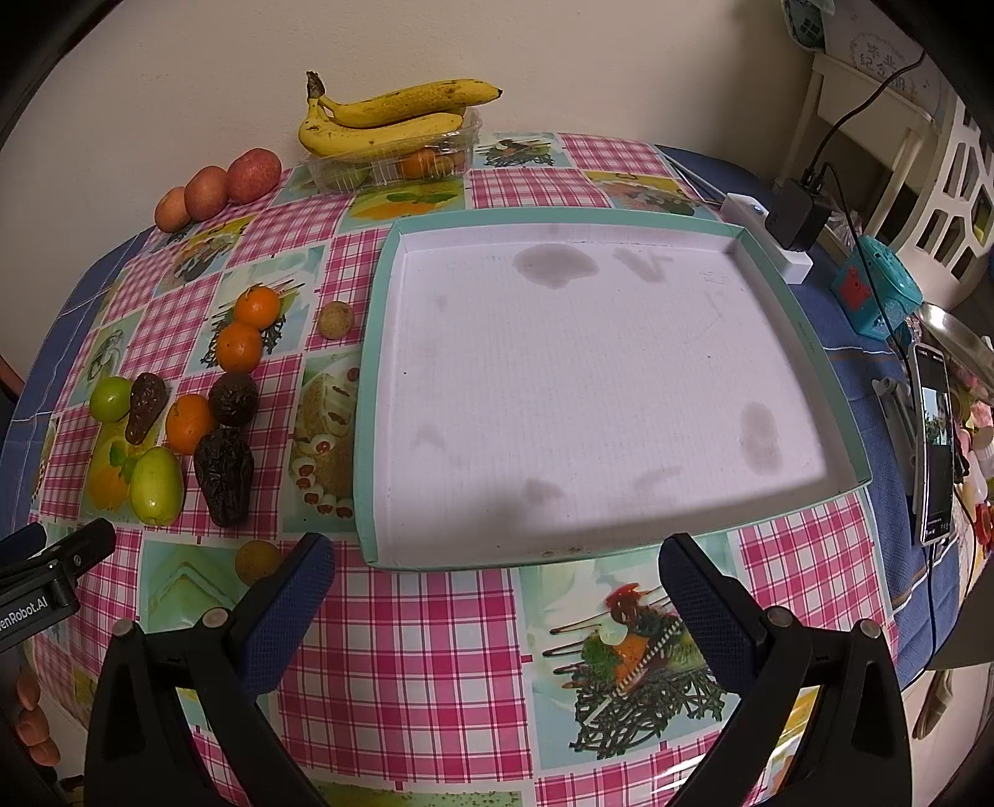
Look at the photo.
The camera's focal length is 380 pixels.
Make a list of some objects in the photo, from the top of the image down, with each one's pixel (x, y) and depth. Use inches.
1. yellow banana: [320, 135]; 10.6 in
2. clear plastic container: [451, 154]; 12.3 in
3. small orange: [426, 162]; 12.4 in
4. red potato: [255, 174]; 12.9 in
5. white power strip: [745, 211]; 11.1 in
6. small orange: [258, 307]; 8.8 in
7. small orange: [239, 346]; 8.2 in
8. white shallow box: [537, 385]; 8.3 in
9. small orange: [189, 417]; 7.1 in
10. dark dried date: [223, 461]; 6.6 in

